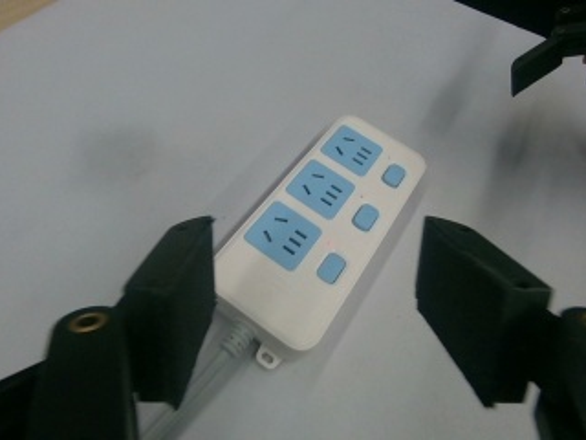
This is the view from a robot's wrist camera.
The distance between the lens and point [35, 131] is 269 millimetres.
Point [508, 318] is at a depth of 71 millimetres.
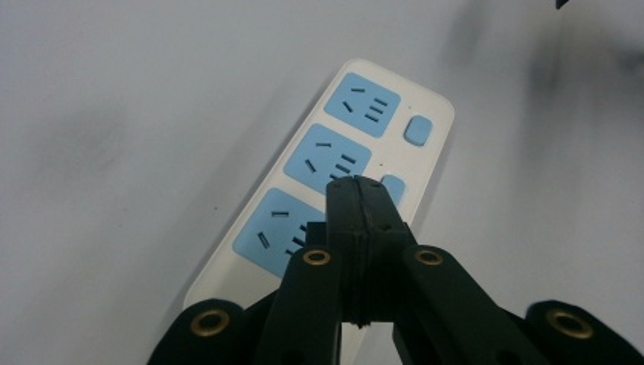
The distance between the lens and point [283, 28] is 239 millimetres.
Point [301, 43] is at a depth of 234 millimetres.
